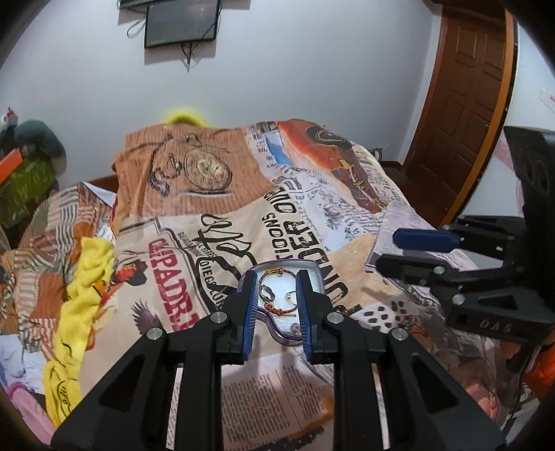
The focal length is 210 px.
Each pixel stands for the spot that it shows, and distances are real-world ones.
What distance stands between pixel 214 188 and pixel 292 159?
0.276m

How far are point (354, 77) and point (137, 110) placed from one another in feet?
4.907

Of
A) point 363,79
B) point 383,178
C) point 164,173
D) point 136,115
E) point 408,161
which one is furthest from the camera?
point 408,161

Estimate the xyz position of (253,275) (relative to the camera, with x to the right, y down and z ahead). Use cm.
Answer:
(-1.4, 2.9, 11.7)

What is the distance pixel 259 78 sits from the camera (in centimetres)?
108.4

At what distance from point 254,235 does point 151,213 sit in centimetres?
23.9

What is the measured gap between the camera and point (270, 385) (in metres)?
0.172

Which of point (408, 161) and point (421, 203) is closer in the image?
point (421, 203)

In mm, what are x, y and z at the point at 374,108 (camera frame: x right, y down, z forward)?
(810, -972, 1486)

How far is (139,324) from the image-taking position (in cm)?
18.2

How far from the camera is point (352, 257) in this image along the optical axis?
0.921ft

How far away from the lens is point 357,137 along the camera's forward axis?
1.646m

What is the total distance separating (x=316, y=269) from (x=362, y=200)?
0.956ft

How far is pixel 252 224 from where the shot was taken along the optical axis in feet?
1.188

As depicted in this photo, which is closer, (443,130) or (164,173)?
(164,173)

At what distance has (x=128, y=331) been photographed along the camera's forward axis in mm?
172

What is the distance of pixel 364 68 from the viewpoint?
119.8cm

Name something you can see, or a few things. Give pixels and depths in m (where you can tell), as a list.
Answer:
- wooden door (461,115)
- silver ring (267,293)
- purple-rimmed jewelry tray (314,269): 0.252 m
- yellow cloth (83,284)
